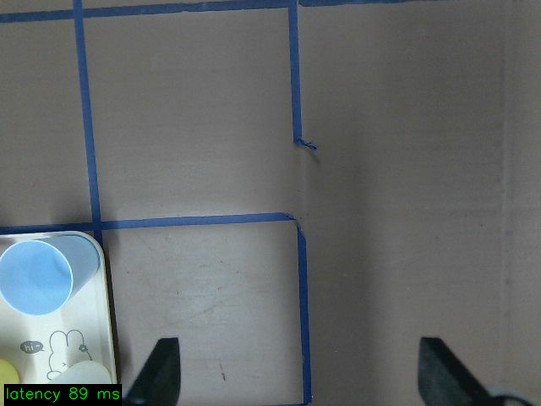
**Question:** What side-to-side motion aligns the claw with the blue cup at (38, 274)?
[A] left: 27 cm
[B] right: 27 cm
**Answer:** [A] left: 27 cm

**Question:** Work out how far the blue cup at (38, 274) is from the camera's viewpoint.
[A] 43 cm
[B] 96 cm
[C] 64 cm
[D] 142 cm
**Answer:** [A] 43 cm

